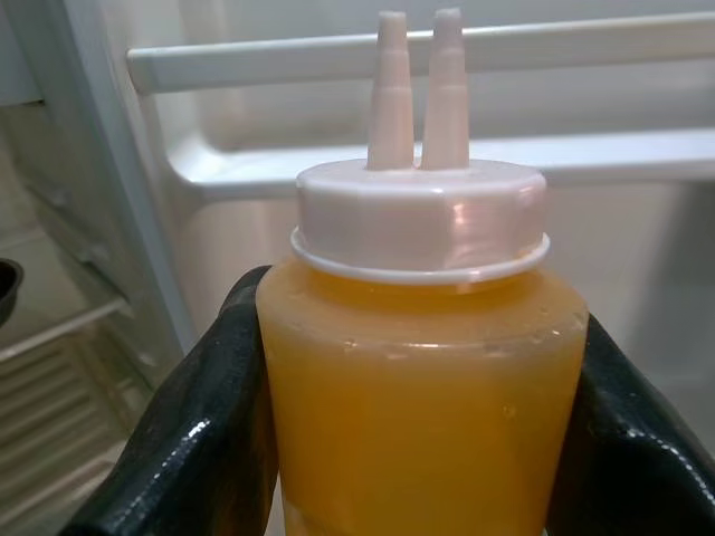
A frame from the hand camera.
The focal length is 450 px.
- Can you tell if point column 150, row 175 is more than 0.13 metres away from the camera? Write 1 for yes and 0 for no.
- 1
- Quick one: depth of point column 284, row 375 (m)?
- Around 0.060 metres.
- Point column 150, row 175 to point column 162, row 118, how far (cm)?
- Approximately 2.2 centimetres.
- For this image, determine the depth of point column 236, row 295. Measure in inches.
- Maybe 2.8 inches.
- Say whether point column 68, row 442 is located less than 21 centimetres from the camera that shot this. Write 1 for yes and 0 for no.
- 0
